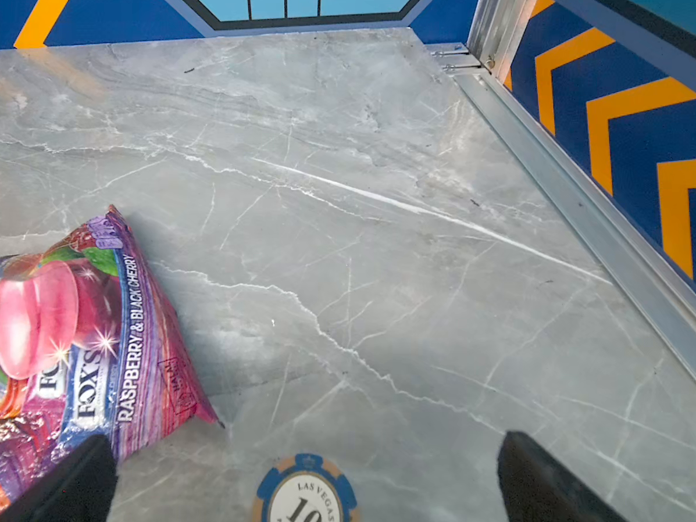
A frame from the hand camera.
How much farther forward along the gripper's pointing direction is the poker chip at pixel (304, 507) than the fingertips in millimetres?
~27 millimeters
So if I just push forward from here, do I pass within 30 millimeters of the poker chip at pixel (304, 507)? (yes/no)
no
